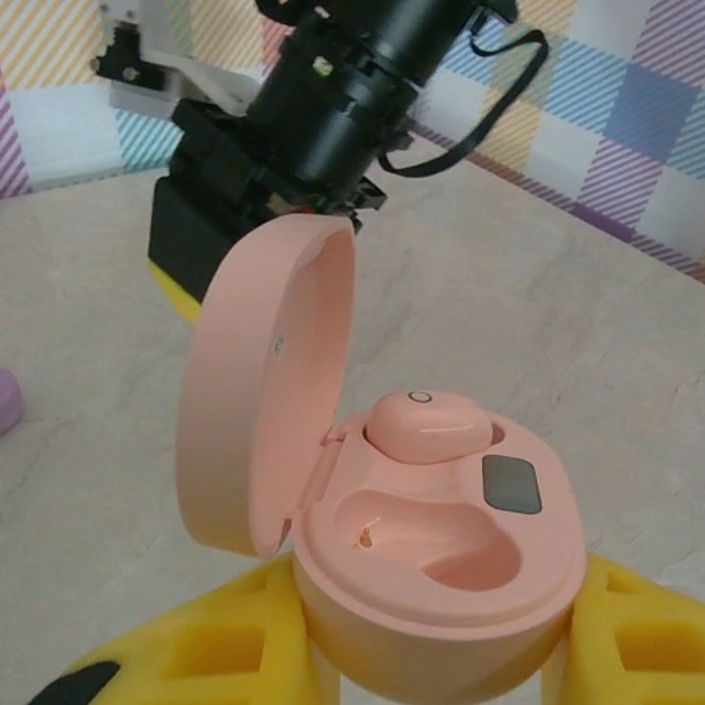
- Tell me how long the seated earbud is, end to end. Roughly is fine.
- 2cm.
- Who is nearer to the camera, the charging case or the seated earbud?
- The charging case.
